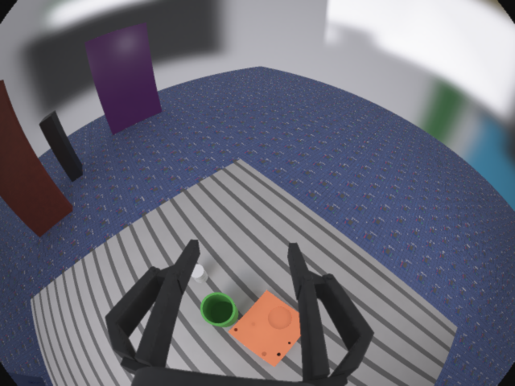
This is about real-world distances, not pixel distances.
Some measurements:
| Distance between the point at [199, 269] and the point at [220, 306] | 9.7 cm |
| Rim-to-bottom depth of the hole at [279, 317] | 0.4 cm |
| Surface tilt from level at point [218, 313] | 0 degrees |
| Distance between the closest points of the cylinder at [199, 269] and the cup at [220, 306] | 5.5 cm |
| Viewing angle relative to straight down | 42 degrees |
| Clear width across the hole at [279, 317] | 5.1 cm |
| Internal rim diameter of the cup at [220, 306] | 5.7 cm |
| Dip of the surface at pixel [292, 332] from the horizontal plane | 0 degrees |
